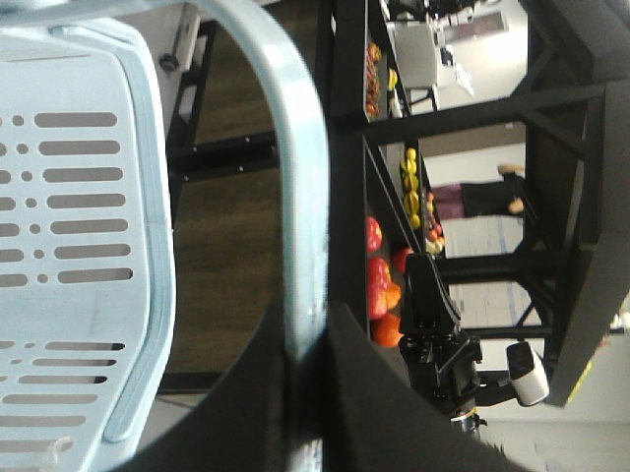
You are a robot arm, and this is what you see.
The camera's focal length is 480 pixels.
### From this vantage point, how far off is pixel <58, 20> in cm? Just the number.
20.7

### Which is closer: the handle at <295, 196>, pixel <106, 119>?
handle at <295, 196>

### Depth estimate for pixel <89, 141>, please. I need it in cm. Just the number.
28.4

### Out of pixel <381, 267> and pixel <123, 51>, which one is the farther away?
pixel <381, 267>

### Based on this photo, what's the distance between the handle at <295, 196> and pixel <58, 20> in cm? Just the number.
17.6

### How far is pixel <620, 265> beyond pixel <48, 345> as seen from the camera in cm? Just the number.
77.9

